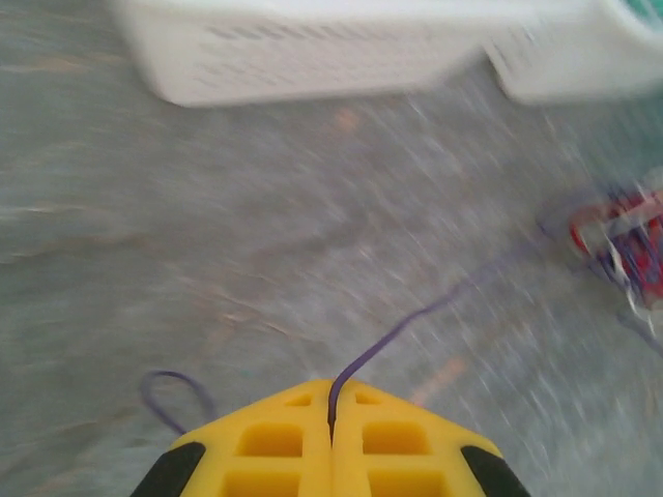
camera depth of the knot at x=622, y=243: 25 cm
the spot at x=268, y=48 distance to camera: 18 cm
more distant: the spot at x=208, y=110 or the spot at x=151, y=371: The spot at x=208, y=110
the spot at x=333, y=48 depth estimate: 20 cm
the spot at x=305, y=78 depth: 23 cm
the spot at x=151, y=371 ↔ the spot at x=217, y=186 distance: 10 cm
